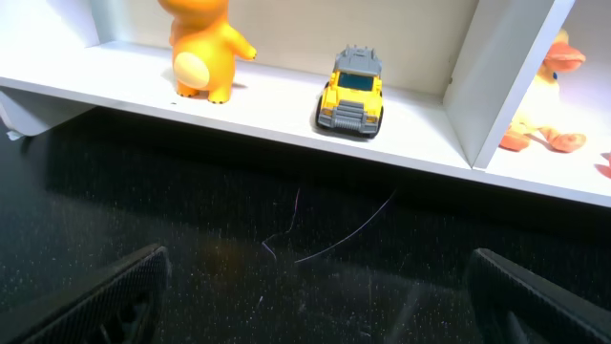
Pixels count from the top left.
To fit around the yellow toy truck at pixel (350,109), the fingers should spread 5.2 centimetres.
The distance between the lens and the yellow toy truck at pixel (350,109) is 28.2 centimetres.
